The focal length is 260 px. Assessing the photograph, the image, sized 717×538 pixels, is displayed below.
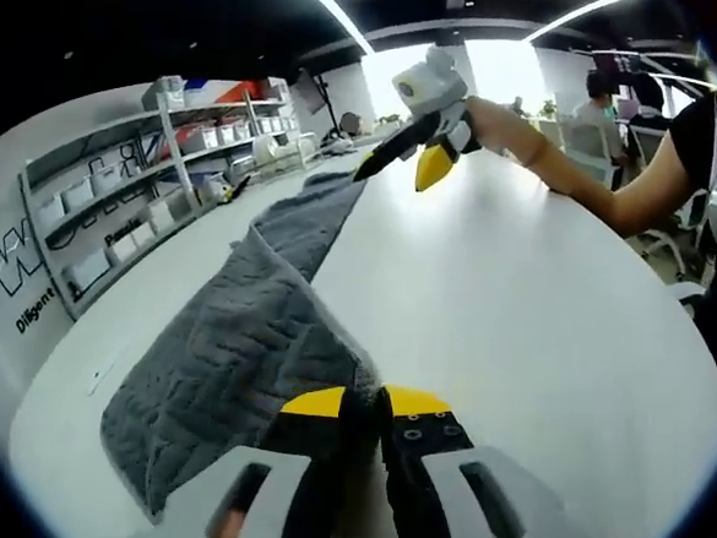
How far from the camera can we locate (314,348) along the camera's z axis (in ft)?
0.51

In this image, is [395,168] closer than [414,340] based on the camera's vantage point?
No

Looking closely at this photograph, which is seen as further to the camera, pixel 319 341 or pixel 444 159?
pixel 444 159

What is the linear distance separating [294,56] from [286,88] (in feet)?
2.41

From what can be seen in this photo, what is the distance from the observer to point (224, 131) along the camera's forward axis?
2.51 meters

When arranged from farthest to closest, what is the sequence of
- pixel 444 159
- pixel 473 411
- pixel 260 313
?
pixel 444 159, pixel 260 313, pixel 473 411

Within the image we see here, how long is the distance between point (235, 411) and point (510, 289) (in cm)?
19.3

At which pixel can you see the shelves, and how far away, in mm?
(150,189), 2028 mm

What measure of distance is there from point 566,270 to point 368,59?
678.6 centimetres

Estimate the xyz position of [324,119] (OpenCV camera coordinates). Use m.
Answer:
(-0.787, -3.386, 5.157)

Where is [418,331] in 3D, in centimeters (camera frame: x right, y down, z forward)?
(3.6, 3.8, 15.1)

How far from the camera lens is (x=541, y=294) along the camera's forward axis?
14.3 centimetres

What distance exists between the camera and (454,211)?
29.5cm

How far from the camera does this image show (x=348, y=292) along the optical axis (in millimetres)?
207

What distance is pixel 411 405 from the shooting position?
0.09 meters

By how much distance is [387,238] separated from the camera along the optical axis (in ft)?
0.90

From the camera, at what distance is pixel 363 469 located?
0.285ft

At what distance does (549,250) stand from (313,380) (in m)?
0.21

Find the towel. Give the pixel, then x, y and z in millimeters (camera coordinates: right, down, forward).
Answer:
(242, 348), at (-81, 55, 161)
